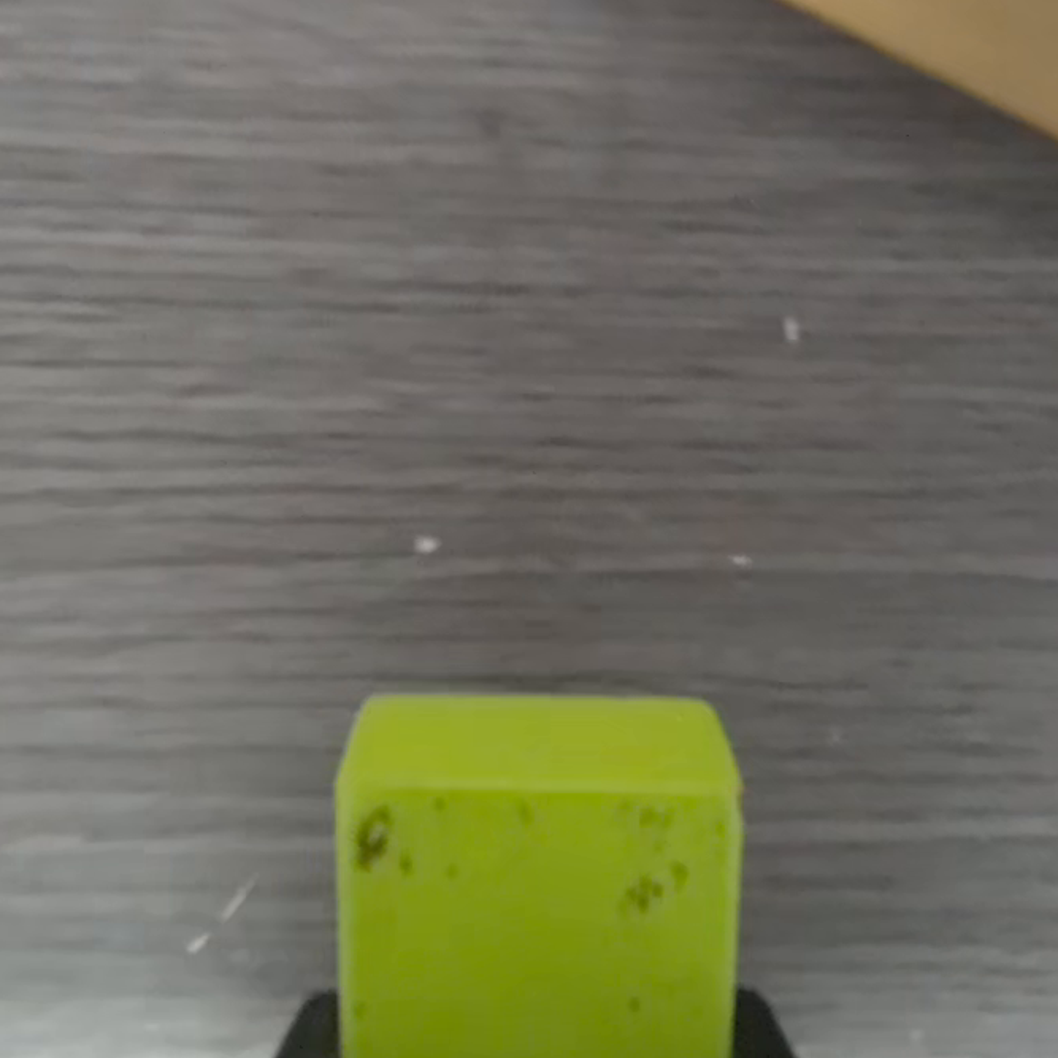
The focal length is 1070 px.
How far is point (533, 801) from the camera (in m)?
0.076
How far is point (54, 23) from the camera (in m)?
0.100
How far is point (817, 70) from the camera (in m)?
0.103
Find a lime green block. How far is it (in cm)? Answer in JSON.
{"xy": [532, 820], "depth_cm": 7.6}
